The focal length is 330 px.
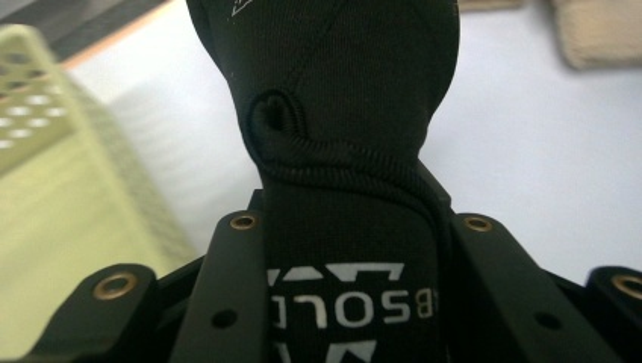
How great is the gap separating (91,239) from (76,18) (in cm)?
24.3

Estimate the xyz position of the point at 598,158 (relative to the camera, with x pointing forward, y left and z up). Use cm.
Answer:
(23.5, -20.1, 1.7)

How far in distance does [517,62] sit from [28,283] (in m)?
0.408

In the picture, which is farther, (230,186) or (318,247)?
(230,186)

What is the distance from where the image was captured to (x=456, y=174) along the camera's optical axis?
0.241 metres

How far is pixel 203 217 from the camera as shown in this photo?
243 mm

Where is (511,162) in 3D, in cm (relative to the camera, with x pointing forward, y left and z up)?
(24.1, -14.0, 1.4)

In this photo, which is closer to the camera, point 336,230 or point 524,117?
point 336,230

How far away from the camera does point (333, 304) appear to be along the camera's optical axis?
60 millimetres

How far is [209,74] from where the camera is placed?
0.963ft

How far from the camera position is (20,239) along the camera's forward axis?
242mm

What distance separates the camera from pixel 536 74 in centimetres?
26.5

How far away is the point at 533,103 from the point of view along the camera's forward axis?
0.256 m

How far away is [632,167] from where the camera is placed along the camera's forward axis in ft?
0.759

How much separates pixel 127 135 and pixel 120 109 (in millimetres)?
30

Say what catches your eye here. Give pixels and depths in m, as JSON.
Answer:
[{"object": "printed cuff", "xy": [349, 303], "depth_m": 0.060}, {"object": "basket wall", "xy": [47, 99], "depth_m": 0.247}]

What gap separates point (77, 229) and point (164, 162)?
7.8cm

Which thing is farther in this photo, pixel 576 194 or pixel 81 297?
pixel 576 194
